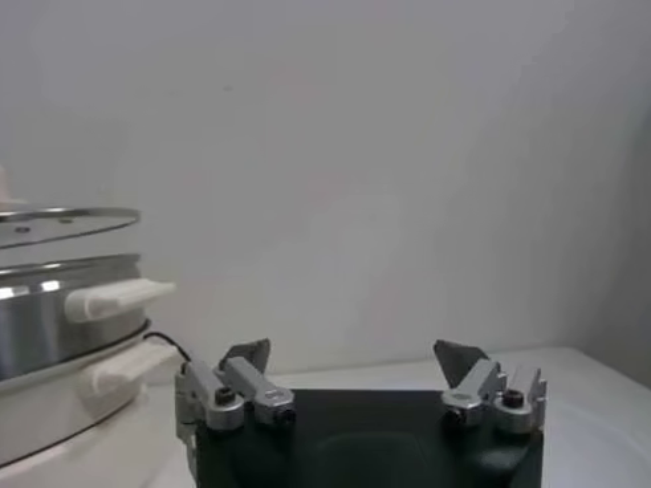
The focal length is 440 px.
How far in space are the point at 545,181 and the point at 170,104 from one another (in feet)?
1.988

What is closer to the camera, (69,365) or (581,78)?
(69,365)

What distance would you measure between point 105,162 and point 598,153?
0.784m

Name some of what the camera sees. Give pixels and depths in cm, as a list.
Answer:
- lid [12, 219]: 27.9 cm

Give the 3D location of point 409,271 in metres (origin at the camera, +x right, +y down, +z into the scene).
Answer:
(0.134, 0.043, 0.691)

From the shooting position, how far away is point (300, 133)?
68.5 cm

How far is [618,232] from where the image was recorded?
0.679m

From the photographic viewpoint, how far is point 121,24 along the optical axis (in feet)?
2.251

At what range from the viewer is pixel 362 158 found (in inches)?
26.93

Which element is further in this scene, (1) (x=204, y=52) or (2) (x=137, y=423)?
(1) (x=204, y=52)

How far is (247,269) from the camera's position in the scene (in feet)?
2.295

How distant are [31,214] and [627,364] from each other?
0.822m

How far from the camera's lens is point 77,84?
69.3 centimetres

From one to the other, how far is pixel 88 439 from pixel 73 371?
5.5 centimetres

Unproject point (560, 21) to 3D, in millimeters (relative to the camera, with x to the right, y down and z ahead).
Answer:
(366, -346, 664)

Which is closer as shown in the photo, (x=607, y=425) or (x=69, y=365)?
(x=69, y=365)

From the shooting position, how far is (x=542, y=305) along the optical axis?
688mm

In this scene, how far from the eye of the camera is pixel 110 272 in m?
0.368
